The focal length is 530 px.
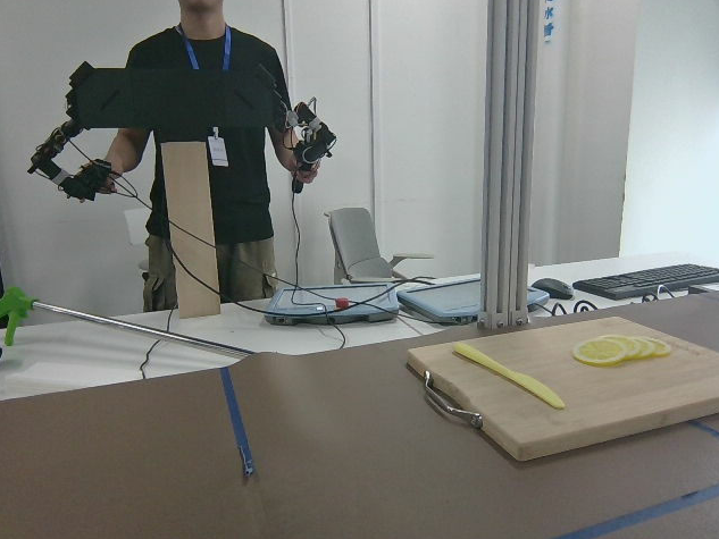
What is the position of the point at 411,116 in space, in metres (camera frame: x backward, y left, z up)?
(-2.696, -0.266, 0.782)

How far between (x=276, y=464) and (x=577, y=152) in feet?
8.31

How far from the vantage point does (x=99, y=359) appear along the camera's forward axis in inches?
38.54

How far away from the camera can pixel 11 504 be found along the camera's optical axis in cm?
40.4

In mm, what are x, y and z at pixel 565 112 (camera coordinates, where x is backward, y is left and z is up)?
(-2611, -1017, 776)

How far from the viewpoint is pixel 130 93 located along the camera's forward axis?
3.613 ft

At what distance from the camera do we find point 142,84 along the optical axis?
1105 mm

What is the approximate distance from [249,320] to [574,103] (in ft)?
6.91

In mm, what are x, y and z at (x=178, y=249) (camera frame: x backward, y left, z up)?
(-1184, 404, 46)

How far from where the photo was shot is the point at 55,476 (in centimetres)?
44.0

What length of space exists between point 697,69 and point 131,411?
2.83 metres

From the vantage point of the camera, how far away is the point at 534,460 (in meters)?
0.44

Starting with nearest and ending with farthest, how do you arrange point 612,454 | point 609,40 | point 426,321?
point 612,454 → point 426,321 → point 609,40

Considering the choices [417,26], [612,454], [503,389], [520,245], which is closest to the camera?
[612,454]

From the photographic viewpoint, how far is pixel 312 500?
1.305ft

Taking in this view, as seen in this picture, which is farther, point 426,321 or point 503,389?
point 426,321

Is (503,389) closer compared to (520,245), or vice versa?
(503,389)

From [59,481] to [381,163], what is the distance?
93.97 inches

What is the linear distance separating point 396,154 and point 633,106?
1.09 m

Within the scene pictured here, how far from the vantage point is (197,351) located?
3.320 feet

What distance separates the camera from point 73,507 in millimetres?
398

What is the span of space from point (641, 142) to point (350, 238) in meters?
1.40

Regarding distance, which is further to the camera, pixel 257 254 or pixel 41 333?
pixel 257 254
